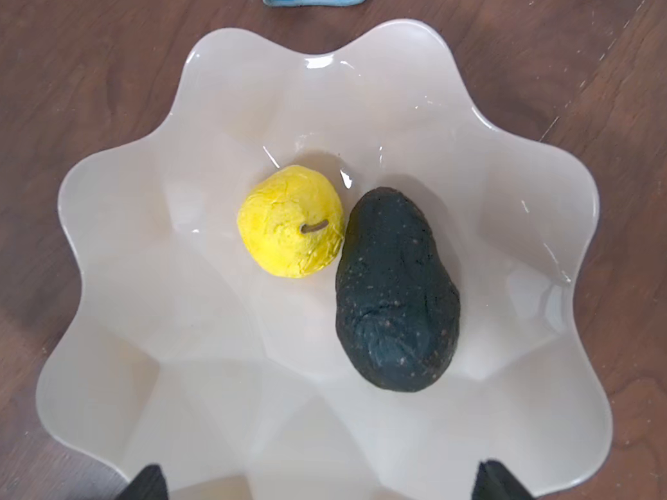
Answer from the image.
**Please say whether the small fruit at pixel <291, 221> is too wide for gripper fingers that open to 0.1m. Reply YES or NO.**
NO

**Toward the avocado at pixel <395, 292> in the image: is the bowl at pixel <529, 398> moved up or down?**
up

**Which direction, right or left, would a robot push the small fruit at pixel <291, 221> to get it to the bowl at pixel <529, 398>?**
right

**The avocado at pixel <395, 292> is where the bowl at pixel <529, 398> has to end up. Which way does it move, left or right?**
left

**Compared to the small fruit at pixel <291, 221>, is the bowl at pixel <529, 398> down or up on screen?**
down

